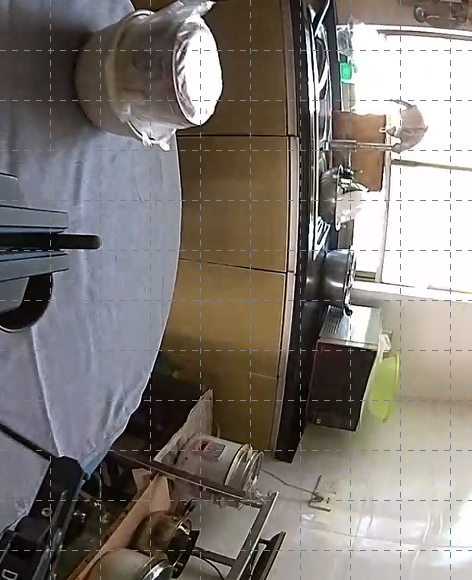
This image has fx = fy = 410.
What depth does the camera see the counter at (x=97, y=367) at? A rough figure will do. About 0.6 meters
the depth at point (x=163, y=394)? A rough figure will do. About 1.6 meters
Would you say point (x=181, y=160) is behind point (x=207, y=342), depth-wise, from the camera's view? No
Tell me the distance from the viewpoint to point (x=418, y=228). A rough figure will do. About 1.7 meters
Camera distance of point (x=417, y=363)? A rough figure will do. About 1.9 meters
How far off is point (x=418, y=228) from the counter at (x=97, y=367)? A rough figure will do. About 1.5 meters
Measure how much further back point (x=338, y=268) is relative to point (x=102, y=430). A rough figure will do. About 1.0 meters
